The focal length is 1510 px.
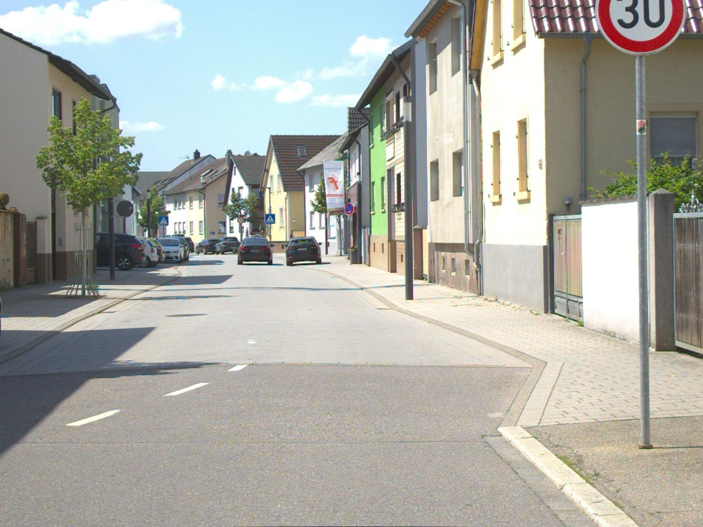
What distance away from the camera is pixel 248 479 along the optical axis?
9.27 meters

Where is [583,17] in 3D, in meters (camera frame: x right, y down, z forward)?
(3.96, -4.18, 25.74)

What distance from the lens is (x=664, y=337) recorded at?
1781 cm

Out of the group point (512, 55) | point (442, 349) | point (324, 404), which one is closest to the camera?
point (324, 404)

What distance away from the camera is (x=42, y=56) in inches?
1893

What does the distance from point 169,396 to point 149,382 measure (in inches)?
52.3

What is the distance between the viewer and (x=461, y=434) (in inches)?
451

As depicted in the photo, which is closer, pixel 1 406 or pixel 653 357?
pixel 1 406

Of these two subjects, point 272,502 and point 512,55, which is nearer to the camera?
point 272,502

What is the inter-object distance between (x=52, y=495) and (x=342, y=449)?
8.10 ft

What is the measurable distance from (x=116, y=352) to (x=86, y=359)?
67 centimetres

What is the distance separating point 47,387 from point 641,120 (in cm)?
1435

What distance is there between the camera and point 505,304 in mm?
28650

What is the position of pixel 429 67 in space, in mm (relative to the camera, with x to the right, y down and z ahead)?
(2489, -6173, 47713)

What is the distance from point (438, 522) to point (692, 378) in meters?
6.89

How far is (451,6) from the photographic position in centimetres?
3680

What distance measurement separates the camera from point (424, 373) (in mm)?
15444

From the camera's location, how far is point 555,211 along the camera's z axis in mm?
26435

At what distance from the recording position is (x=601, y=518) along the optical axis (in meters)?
7.98

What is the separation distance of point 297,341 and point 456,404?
652 centimetres

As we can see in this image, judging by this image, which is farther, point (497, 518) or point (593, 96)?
point (593, 96)

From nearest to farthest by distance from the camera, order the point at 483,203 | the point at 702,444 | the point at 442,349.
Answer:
the point at 702,444 → the point at 442,349 → the point at 483,203

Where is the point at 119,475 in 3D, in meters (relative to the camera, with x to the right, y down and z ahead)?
(-1.46, 1.32, 9.45)
